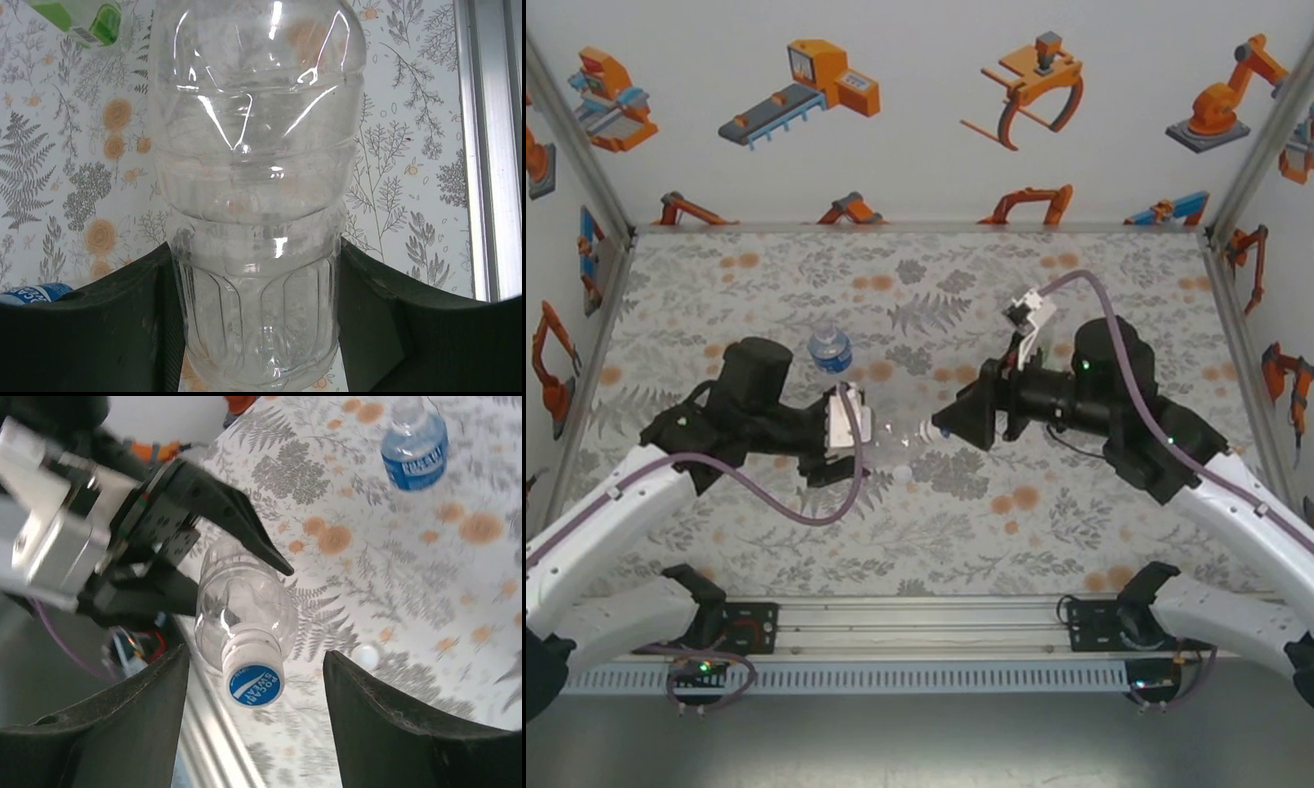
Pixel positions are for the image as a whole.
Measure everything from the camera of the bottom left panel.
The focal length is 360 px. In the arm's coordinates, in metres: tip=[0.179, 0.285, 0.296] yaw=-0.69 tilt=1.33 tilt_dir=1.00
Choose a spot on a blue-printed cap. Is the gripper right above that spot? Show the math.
Blue-printed cap: at (255, 685)
Where the gripper would land: (274, 667)
Offset right in the picture ≈ -0.011 m
Offset up in the picture ≈ -0.007 m
Picture right, in the arm's axes = (cos(yaw), sin(yaw)) = (cos(-0.69), sin(-0.69)) = (0.771, -0.637)
Picture up, in the arm's axes = (-sin(yaw), cos(yaw)) = (0.637, 0.771)
Move = offset right · picture right + offset up · picture up = -0.011 · (0.771, -0.637) + (-0.007) · (0.637, 0.771) = (-0.013, 0.002) m
Goal = tip + move = (0.179, 0.285) + (-0.013, 0.002) = (0.166, 0.287) m
Distance to move = √((-0.013)² + 0.002²) = 0.013 m
Lined up (within 0.02 m)? 0.013 < 0.02, so yes
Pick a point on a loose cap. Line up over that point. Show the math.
Loose cap: at (364, 657)
Where the gripper would land: (274, 667)
Offset right in the picture ≈ -0.003 m
Offset up in the picture ≈ 0.077 m
Picture right, in the arm's axes = (cos(yaw), sin(yaw)) = (cos(-0.69), sin(-0.69)) = (0.771, -0.637)
Picture up, in the arm's axes = (-sin(yaw), cos(yaw)) = (0.637, 0.771)
Move = offset right · picture right + offset up · picture up = -0.003 · (0.771, -0.637) + 0.077 · (0.637, 0.771) = (0.047, 0.061) m
Goal = tip + move = (0.179, 0.285) + (0.047, 0.061) = (0.226, 0.346) m
Distance to move = √(0.047² + 0.061²) = 0.077 m
Lined up already (within 0.02 m)? 0.077 ≥ 0.02, so no
